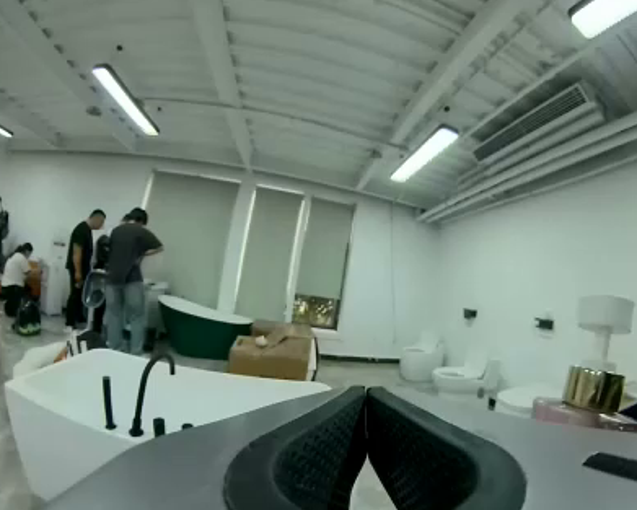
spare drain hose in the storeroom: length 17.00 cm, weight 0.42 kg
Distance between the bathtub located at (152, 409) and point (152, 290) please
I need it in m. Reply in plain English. The direct distance between the bathtub located at (152, 409) and point (152, 290) works out to 2.25 meters.
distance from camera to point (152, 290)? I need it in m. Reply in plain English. The image puts point (152, 290) at a depth of 2.89 meters.
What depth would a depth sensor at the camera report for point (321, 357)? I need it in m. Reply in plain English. In camera coordinates, point (321, 357) has a depth of 3.44 meters.
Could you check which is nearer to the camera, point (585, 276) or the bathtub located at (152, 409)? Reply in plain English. Between point (585, 276) and the bathtub located at (152, 409), the one that comes first in depth is the bathtub located at (152, 409).
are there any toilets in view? Yes, by the wall.
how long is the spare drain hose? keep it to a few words 17.00 cm
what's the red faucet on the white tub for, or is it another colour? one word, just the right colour Black
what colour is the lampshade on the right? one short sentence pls The lampshade is white.
